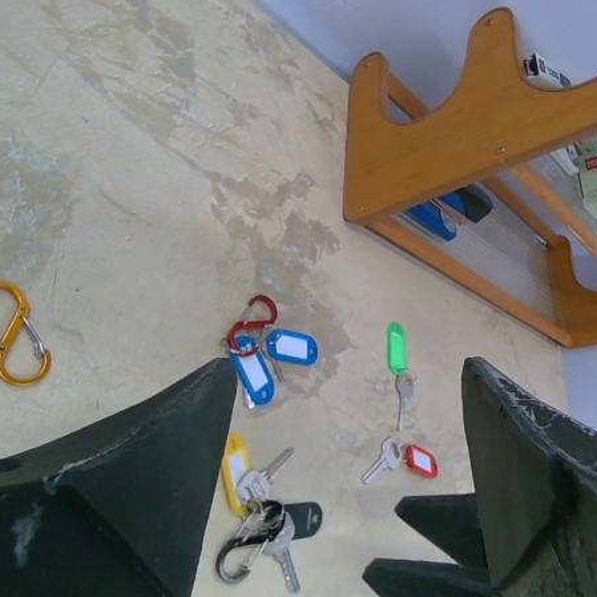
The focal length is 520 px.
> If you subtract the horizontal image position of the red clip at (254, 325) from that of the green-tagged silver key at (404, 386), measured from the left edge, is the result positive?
yes
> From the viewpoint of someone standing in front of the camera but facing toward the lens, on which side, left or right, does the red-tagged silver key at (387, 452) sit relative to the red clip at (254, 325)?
left
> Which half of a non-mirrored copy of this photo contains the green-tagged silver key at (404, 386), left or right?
right
